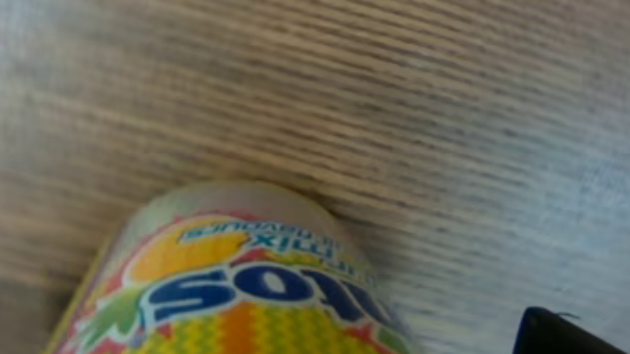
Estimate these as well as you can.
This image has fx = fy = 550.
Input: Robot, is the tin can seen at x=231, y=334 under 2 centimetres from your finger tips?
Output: No
